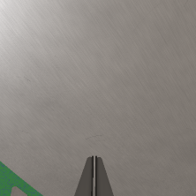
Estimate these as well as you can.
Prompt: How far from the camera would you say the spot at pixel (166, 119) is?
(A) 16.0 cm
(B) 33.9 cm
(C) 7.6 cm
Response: B

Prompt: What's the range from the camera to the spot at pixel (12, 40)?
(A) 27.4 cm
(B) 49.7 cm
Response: A

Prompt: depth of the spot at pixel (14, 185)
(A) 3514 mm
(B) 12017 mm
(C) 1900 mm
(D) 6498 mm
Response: C

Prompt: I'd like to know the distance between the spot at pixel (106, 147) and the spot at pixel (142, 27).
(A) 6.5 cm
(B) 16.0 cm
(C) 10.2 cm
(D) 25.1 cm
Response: B

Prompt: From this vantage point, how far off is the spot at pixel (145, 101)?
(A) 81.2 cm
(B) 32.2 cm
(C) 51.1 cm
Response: B

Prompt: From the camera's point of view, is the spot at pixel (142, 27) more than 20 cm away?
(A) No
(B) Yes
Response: B

